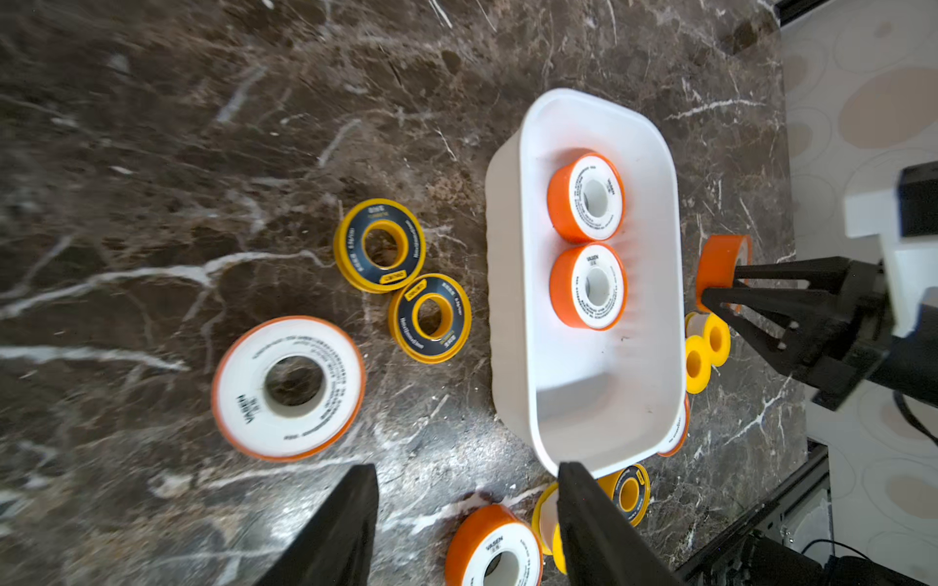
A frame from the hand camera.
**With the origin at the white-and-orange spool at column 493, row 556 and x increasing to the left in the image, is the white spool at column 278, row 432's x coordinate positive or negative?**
positive

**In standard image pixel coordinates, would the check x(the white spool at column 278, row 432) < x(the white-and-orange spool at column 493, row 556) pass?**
yes

